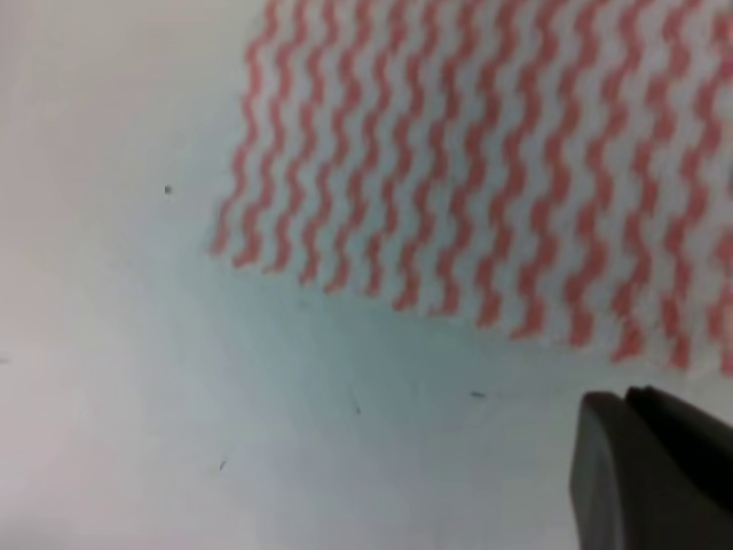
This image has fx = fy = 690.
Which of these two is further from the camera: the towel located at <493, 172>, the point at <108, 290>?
the point at <108, 290>
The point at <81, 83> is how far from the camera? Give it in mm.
331 mm
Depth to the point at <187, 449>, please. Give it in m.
0.294 m
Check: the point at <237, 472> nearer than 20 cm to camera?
nope
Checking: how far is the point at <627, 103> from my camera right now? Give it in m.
0.218 m
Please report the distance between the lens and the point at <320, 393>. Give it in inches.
10.4 in
